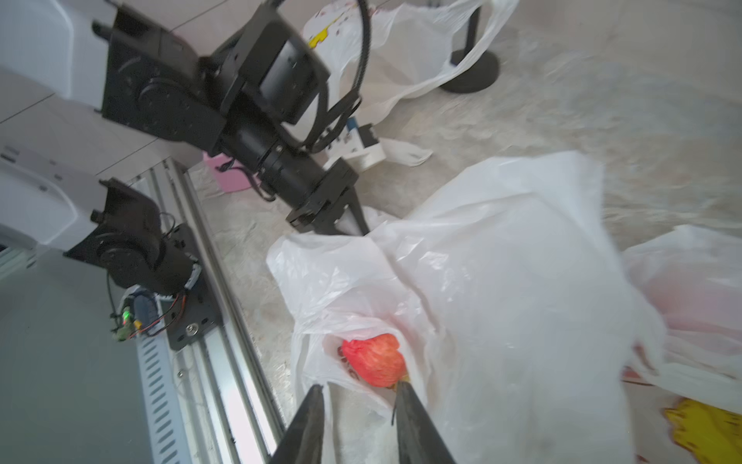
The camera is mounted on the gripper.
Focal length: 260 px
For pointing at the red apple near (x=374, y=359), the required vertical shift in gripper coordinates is down.
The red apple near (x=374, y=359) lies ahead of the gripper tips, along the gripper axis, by 9.2 centimetres.
